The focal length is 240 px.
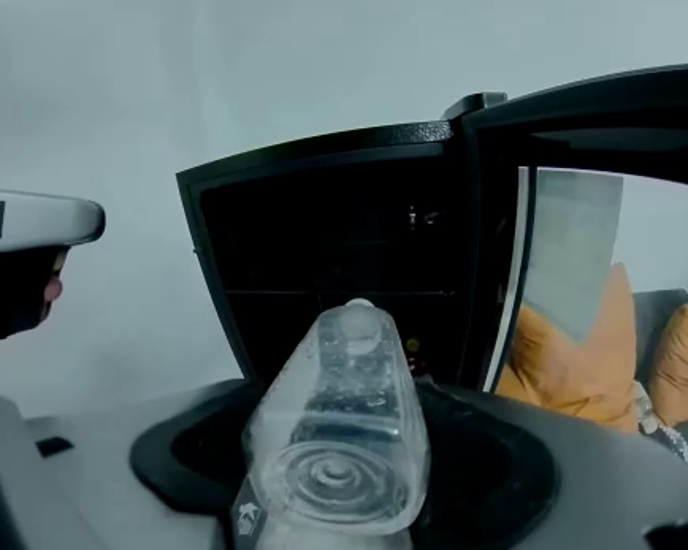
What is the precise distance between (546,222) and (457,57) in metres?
0.505

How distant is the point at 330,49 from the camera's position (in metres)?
0.422

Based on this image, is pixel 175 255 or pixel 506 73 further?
pixel 175 255

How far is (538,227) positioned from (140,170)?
791 mm

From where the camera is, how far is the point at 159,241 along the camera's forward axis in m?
0.557

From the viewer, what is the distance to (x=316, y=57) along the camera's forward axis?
435mm

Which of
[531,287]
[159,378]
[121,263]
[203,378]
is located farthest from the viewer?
[203,378]

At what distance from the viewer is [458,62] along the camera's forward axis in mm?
383

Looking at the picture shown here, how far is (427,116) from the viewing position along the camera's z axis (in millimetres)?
453

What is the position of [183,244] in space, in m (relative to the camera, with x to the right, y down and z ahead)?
(-0.482, -0.089, 0.633)

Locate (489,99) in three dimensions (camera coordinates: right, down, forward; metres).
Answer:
(0.112, -0.135, 0.142)

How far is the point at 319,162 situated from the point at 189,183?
182 millimetres

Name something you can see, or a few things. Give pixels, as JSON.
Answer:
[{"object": "clear plastic bottle", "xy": [338, 420]}]

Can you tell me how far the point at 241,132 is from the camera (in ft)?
1.768

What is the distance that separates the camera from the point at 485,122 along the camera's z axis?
137 mm

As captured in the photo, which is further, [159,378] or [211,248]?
[159,378]

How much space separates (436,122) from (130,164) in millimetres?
695

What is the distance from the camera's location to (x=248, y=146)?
0.553 meters
